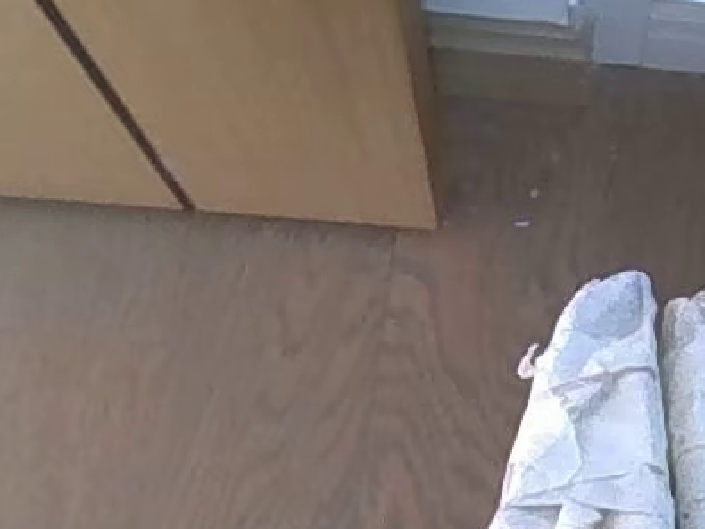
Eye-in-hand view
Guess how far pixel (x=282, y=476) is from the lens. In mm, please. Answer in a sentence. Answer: From the lens, pixel (x=282, y=476) is about 725 mm away.
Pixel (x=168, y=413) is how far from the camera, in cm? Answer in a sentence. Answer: Pixel (x=168, y=413) is at a depth of 74.8 cm.
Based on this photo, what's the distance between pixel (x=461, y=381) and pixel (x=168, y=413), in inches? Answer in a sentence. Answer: The distance separating pixel (x=461, y=381) and pixel (x=168, y=413) is roughly 7.2 in.
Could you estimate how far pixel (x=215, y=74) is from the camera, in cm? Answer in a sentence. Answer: Pixel (x=215, y=74) sits 59.1 cm from the camera.
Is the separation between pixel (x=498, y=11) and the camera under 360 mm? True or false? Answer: false
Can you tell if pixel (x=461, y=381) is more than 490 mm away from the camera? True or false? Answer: true
